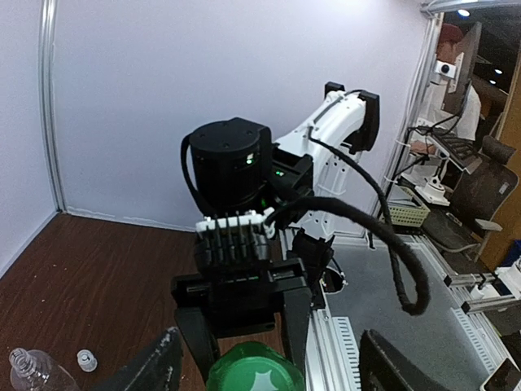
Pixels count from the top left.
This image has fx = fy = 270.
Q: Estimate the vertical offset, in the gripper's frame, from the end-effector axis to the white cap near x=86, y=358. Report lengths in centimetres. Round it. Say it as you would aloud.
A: down: twenty-nine centimetres
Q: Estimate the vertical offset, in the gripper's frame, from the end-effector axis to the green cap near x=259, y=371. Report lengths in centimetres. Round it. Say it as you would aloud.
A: down: one centimetre
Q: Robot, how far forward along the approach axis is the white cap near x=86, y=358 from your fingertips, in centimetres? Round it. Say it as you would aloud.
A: fourteen centimetres
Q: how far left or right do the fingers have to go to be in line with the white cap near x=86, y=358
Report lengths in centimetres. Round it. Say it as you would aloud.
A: left: thirty-one centimetres
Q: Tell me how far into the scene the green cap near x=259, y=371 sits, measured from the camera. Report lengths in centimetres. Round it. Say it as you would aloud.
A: nine centimetres
